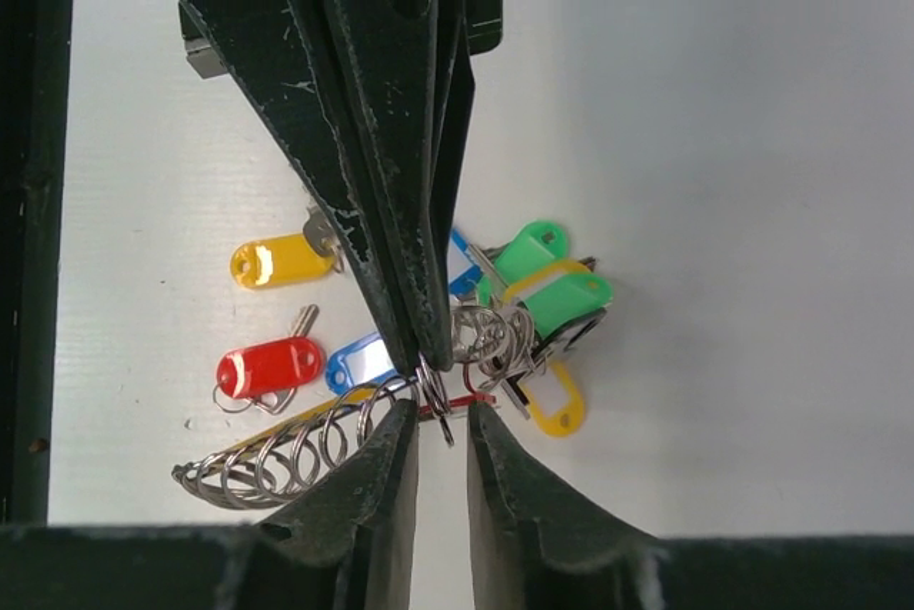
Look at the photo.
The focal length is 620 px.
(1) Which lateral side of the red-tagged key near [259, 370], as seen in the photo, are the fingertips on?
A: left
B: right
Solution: B
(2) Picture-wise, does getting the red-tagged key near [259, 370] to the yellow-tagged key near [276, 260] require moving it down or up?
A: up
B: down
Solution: A
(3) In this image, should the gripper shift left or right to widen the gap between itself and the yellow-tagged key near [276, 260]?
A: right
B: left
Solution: A
